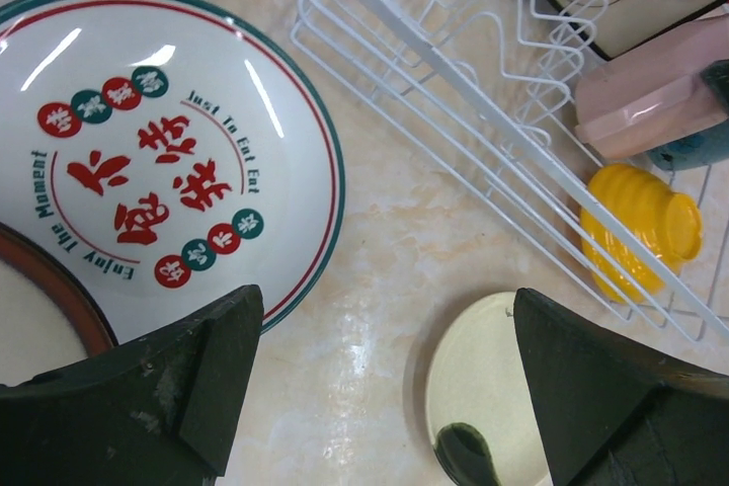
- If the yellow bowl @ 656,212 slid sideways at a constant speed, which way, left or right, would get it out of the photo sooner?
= right
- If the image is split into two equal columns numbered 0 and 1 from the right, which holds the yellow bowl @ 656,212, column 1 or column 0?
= column 0
